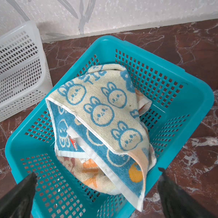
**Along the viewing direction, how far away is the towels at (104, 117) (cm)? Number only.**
25

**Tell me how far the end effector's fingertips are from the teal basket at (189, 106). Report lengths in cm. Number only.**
23

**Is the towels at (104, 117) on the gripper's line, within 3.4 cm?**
no

